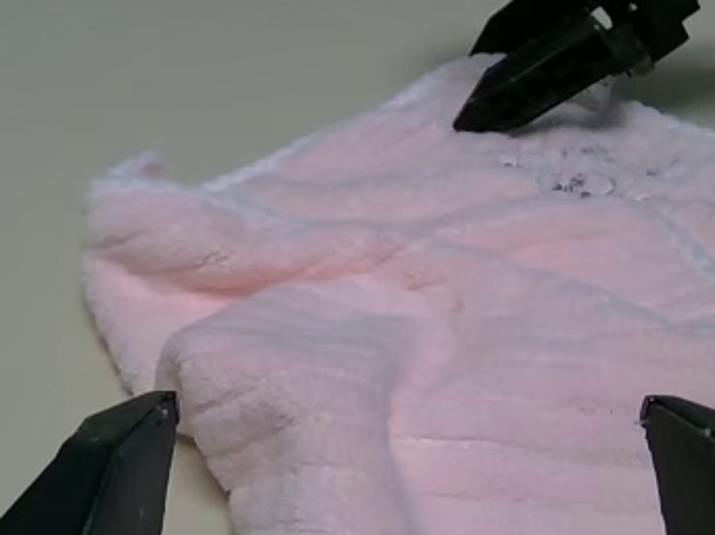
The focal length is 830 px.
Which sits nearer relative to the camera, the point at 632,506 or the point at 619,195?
the point at 632,506

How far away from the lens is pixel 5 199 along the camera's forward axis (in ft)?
1.174

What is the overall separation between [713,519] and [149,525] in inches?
2.75

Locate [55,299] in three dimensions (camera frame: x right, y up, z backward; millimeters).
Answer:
(-110, -12, -297)

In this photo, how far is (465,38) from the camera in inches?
19.04

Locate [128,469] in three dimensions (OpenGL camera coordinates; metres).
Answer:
(-0.027, -0.024, -0.096)

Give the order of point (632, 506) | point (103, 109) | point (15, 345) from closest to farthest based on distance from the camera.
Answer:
point (632, 506)
point (15, 345)
point (103, 109)

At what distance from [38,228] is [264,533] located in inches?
7.92

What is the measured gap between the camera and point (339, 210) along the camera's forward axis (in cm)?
32.5

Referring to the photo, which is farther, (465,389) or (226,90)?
(226,90)

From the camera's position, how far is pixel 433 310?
26.3cm

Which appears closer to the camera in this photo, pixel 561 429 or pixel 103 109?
pixel 561 429

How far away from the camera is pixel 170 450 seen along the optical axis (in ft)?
0.379

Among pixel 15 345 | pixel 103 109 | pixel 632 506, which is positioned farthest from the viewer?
pixel 103 109

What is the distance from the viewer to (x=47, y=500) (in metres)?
0.086

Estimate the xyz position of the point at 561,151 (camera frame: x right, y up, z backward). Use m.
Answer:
(0.088, 0.049, -0.364)

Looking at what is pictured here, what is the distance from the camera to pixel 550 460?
0.222 m

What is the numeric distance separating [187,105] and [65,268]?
143mm

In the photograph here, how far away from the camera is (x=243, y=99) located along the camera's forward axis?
431mm

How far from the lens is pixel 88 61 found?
481 millimetres

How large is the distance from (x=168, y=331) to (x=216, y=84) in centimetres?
21.4

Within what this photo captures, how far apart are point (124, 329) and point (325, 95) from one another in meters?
0.200

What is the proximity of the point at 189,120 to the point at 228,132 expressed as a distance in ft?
0.086
